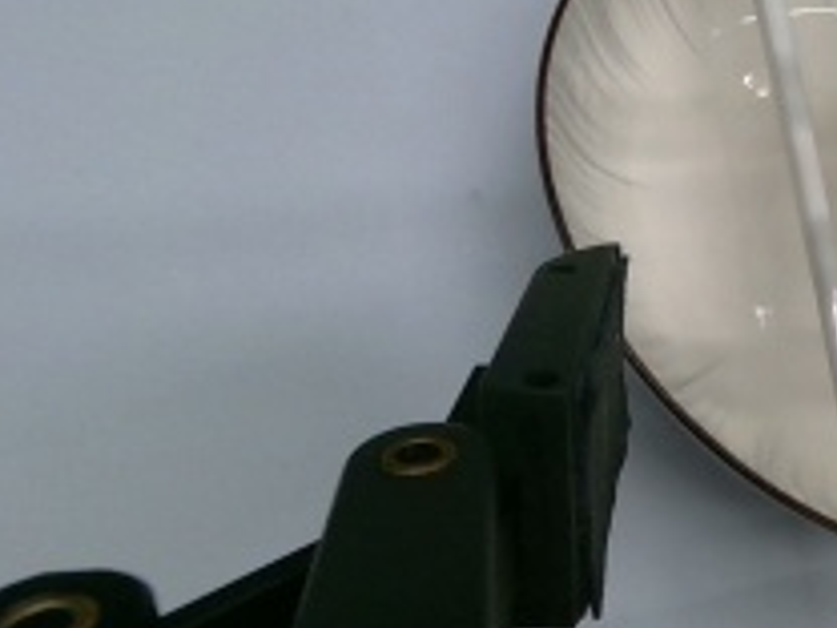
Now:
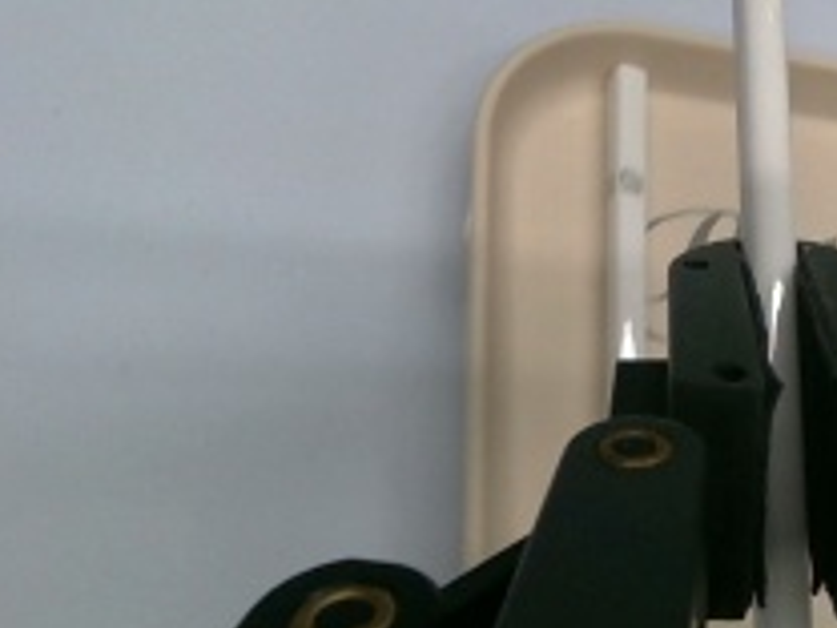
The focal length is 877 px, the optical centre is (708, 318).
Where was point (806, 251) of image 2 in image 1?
on the gripper
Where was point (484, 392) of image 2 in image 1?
out of view
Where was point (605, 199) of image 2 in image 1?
out of view
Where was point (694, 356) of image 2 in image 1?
on the gripper
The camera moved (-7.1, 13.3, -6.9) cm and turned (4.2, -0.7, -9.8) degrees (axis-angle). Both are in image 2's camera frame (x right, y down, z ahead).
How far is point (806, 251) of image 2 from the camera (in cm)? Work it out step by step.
In image 1: it moves with the camera, so can't triangulate
Estimated depth ≈ 10.7 cm
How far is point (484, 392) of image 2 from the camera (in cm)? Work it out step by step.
In image 1: out of view, so can't triangulate
Estimated depth ≈ 14.4 cm
